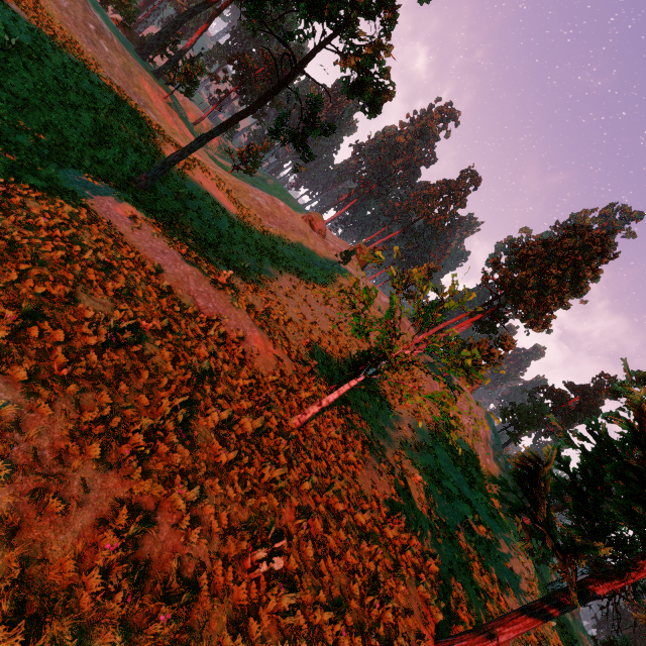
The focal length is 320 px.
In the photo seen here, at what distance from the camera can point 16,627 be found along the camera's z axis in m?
3.35

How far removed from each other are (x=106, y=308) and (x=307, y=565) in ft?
25.0

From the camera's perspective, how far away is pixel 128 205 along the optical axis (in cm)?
1569

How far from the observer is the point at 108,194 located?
1554 cm

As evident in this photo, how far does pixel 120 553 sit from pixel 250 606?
233 cm

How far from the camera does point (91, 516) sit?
459cm

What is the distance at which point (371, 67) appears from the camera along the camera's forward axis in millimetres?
17969

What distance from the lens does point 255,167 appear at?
4894 centimetres

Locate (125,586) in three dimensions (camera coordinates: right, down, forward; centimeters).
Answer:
(-262, 350, 429)

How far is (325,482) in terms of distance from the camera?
10.1m

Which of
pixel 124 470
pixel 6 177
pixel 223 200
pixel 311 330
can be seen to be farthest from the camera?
pixel 223 200

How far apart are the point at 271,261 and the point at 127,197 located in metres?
12.0

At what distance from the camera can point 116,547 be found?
4.58 meters

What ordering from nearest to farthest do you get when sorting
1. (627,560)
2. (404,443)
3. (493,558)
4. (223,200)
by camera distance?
(627,560)
(493,558)
(404,443)
(223,200)

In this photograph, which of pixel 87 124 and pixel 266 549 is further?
pixel 87 124

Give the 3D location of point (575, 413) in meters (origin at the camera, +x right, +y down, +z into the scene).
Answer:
(47.78, 17.07, 61.03)

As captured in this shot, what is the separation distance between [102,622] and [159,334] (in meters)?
6.26

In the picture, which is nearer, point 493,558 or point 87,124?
point 493,558

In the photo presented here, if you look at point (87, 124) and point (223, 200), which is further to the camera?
point (223, 200)

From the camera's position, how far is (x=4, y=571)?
3.69m

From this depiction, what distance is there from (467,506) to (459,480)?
2.19 m

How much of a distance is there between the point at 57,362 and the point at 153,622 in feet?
14.3

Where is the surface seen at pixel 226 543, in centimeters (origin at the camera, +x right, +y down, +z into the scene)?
(-169, 386, 566)
